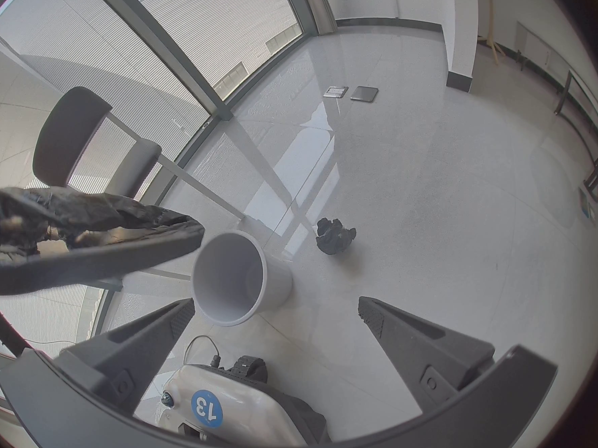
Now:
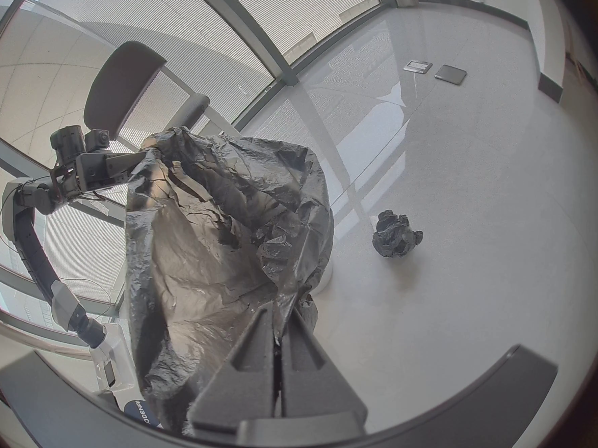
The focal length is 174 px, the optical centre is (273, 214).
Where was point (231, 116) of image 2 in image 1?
[173, 154]
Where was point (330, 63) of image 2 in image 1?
[260, 95]
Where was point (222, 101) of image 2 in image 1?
[162, 141]
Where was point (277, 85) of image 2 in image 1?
[213, 121]
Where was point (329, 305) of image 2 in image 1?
[298, 310]
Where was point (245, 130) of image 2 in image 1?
[188, 167]
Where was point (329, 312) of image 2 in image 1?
[299, 314]
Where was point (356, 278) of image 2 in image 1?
[314, 278]
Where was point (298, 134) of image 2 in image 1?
[237, 164]
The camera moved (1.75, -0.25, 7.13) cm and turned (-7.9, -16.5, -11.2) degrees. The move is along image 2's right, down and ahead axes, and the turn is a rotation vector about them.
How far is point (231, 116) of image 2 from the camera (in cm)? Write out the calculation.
In image 1: (173, 154)
Lens distortion: too large to triangulate
Depth ≈ 111.3 cm
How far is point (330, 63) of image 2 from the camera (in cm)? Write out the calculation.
In image 1: (260, 95)
Lens distortion: too large to triangulate
Depth ≈ 88.1 cm
